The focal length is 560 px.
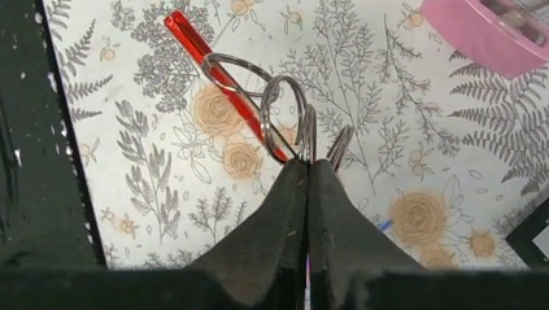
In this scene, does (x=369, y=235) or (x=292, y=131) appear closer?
(x=369, y=235)

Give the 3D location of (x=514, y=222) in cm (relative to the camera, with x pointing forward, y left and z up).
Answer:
(43.5, -18.9, -5.3)

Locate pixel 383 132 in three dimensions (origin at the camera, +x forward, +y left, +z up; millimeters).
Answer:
(427, -84, 17)

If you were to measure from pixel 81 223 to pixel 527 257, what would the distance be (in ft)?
1.091

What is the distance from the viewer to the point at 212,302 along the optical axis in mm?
36

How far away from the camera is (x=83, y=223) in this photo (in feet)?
1.408

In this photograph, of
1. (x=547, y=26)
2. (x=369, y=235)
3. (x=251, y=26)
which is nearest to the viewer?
(x=369, y=235)

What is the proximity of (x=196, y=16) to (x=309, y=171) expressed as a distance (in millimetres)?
310

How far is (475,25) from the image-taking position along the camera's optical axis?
1.211ft

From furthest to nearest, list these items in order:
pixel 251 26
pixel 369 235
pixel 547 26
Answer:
pixel 251 26, pixel 547 26, pixel 369 235

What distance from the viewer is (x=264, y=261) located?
0.082 meters

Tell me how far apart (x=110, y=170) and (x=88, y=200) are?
0.094ft

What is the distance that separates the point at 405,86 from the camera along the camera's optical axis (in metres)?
0.423

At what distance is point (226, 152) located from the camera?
42.7 cm

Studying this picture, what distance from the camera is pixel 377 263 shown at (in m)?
0.081

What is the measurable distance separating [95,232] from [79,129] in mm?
78

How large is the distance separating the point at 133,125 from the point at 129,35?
2.62 inches

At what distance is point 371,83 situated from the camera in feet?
1.387

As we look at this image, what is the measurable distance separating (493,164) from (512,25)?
12.2cm

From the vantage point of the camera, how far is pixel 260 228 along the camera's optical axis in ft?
0.321

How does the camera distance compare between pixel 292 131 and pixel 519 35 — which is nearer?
pixel 519 35

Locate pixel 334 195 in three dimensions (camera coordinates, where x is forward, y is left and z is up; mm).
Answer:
(115, -12, -8)

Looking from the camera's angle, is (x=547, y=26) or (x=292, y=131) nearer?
(x=547, y=26)
